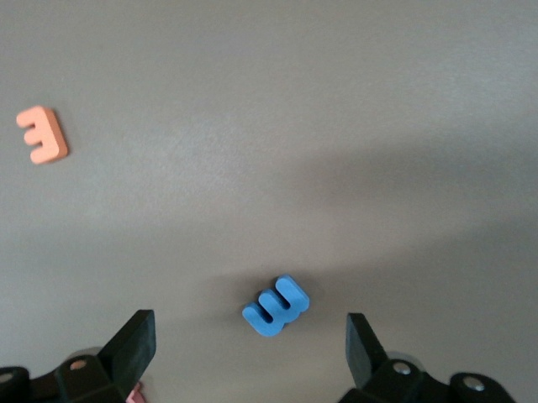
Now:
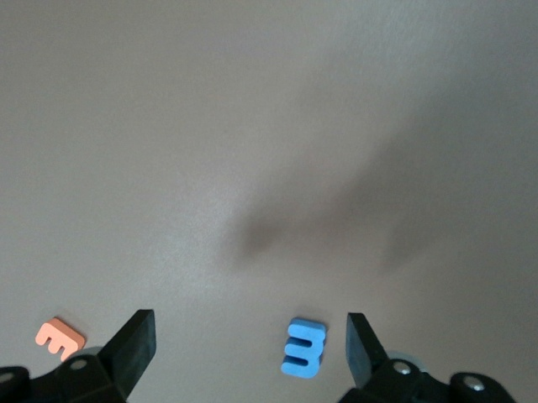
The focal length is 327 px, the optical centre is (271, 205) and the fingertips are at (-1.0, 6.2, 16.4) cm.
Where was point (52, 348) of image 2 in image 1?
[30, 138]
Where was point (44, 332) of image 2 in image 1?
[33, 114]
